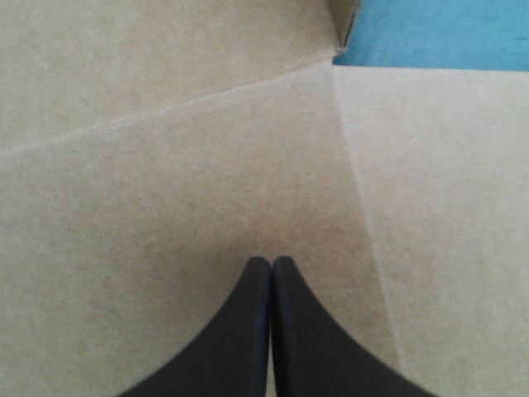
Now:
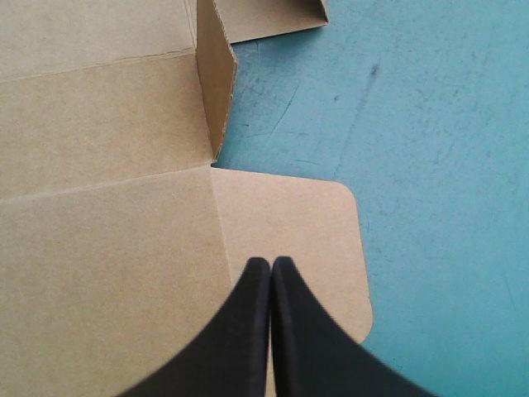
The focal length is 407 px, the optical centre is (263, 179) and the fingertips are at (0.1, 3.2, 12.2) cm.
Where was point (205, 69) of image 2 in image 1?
out of view
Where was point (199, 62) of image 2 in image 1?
out of view
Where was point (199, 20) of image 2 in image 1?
out of view
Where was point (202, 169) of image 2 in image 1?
[314, 73]
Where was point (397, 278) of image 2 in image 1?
out of view
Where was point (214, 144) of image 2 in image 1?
[338, 12]
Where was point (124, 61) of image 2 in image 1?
out of view
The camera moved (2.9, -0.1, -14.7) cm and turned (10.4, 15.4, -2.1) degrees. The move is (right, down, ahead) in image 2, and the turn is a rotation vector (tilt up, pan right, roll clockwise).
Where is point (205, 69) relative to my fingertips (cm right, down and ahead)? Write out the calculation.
Same point in image 1: out of view, so can't triangulate
Depth ≈ 28.3 cm
Right of the camera = (x - centre x) × depth / focal length = (205 - 263) × 28.3 / 407 = -4.0 cm
Down from the camera = (y - centre y) × depth / focal length = (69 - 179) × 28.3 / 407 = -7.6 cm
Offset = (right, down, depth) - fingertips = (-4.0, -7.6, 28.3) - (0.1, 3.2, 12.2) = (-4.1, -10.8, 16.1) cm
Between the fingers? no
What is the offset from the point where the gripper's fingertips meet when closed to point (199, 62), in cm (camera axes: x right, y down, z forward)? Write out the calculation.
Same point in image 1: out of view, so can't triangulate
Depth ≈ 29.9 cm
Right of the camera = (x - centre x) × depth / focal length = (199 - 263) × 29.9 / 407 = -4.7 cm
Down from the camera = (y - centre y) × depth / focal length = (62 - 179) × 29.9 / 407 = -8.6 cm
Offset = (right, down, depth) - fingertips = (-4.7, -8.6, 29.9) - (0.1, 3.2, 12.2) = (-4.8, -11.8, 17.7) cm
Between the fingers? no
